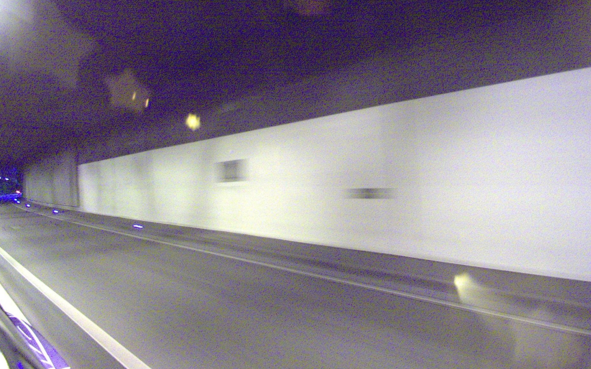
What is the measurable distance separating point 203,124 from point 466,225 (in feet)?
24.8

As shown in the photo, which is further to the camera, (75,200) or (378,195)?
(75,200)

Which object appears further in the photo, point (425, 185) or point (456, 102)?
point (425, 185)

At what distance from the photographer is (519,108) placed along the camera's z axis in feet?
15.0

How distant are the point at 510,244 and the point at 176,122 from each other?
9.81 m

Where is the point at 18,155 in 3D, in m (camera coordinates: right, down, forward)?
(-25.16, -2.59, 28.48)

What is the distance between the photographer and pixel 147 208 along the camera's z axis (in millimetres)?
12353

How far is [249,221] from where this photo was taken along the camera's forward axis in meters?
8.43

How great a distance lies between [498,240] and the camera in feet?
15.8

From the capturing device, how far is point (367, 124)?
20.0ft

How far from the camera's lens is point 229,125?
8853 mm

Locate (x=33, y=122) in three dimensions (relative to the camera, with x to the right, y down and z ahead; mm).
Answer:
(-13268, -3023, 15857)

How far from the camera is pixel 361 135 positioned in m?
6.19

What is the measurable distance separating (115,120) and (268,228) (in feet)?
35.3

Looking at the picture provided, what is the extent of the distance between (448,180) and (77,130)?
20.3 m

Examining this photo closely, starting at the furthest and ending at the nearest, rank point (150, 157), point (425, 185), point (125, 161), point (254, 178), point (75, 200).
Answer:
point (75, 200) → point (125, 161) → point (150, 157) → point (254, 178) → point (425, 185)

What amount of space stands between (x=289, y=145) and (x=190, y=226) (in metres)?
4.93

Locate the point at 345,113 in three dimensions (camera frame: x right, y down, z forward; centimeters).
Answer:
(101, -140, 644)

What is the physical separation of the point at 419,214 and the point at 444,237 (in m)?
0.53

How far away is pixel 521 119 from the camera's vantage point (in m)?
4.60

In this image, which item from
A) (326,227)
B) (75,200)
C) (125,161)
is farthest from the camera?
(75,200)

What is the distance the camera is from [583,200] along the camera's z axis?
4.21 meters

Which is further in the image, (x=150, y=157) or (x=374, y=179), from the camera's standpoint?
(x=150, y=157)
